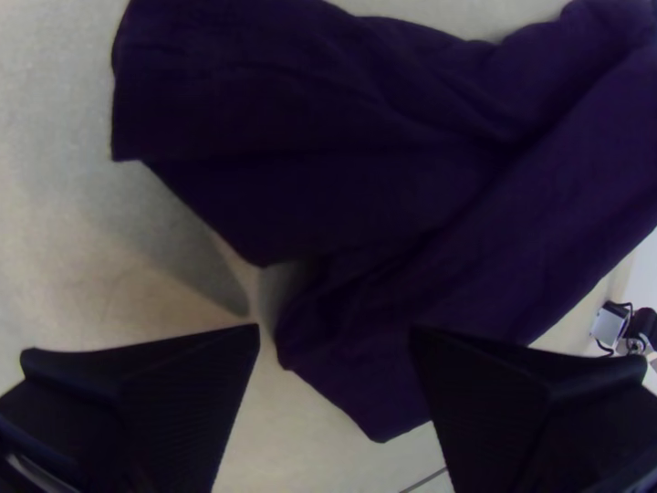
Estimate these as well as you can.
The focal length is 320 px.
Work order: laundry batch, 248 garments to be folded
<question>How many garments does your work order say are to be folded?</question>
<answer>248 garments</answer>
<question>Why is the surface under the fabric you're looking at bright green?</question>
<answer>It isn't green; it's pale beige</answer>
<question>What depth does the camera see the point at [465, 298] at?</question>
<answer>14.1 cm.</answer>
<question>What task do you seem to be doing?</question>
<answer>Handling or folding a garment</answer>
<question>Who's farther from the camera here, the point at [203, 141] or the point at [219, 263]?</question>
<answer>The point at [219, 263].</answer>
<question>In this picture, how far from the camera is the t-shirt at [482, 218]?</question>
<answer>12.7 cm.</answer>
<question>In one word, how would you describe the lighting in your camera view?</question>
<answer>Dim</answer>
<question>Ranking the point at [370, 444] and the point at [224, 242] by distance from the camera, which comes out farther?</question>
<answer>The point at [370, 444].</answer>
